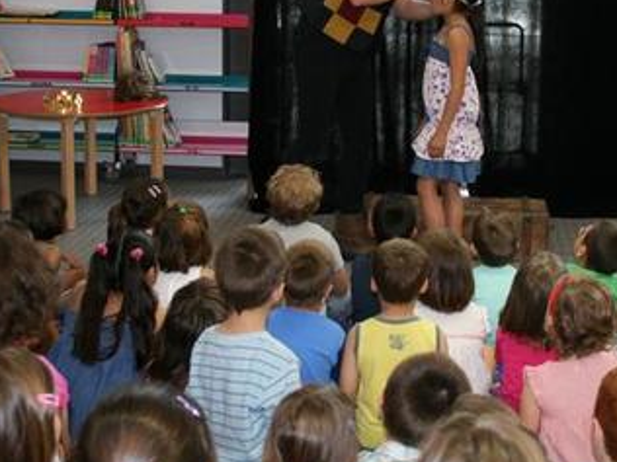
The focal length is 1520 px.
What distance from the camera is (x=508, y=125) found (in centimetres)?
808

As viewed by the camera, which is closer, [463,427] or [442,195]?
[463,427]

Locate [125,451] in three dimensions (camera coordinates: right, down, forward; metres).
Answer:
(-0.25, 0.30, 2.10)

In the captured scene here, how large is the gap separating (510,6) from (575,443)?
495 centimetres

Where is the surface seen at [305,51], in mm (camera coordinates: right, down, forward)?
(-13, -773, 6555)

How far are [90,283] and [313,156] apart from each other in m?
3.18

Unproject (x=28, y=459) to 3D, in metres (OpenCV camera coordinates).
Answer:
(-0.40, 0.33, 2.21)

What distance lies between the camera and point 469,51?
240 inches

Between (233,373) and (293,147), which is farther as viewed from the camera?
(293,147)

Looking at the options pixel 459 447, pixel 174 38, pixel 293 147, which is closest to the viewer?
pixel 459 447

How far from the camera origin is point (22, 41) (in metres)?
9.24

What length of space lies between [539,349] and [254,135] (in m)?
4.46

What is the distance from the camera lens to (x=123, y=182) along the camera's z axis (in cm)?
888

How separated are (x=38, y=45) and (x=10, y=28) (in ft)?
0.63

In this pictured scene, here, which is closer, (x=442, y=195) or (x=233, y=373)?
(x=233, y=373)

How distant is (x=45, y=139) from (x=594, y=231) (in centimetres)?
526

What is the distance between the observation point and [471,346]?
3.93 meters

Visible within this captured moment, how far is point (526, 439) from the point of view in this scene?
84.0 inches

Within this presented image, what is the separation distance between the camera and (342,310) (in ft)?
15.8

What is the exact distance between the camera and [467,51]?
607 centimetres

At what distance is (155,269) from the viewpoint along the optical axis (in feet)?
13.0

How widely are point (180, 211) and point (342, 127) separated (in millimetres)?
2431

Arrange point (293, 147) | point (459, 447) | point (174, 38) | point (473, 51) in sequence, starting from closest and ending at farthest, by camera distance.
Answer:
point (459, 447) → point (473, 51) → point (293, 147) → point (174, 38)
